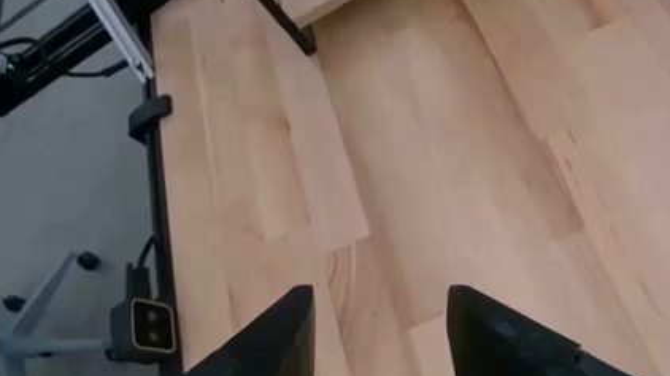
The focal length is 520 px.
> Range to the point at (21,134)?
~234.4 centimeters
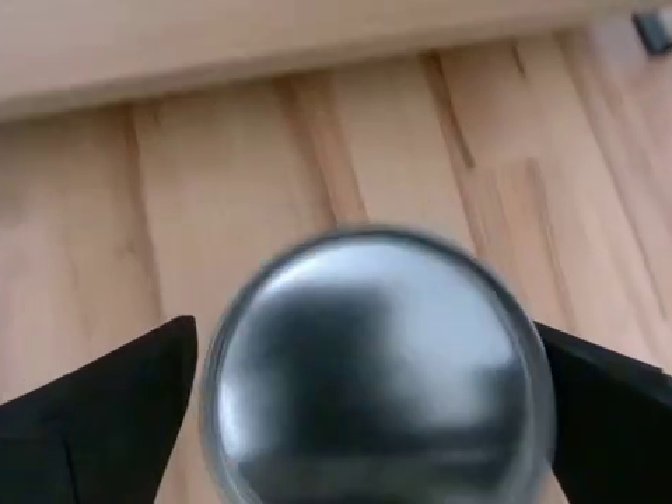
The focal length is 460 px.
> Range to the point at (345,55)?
~17.5 centimeters
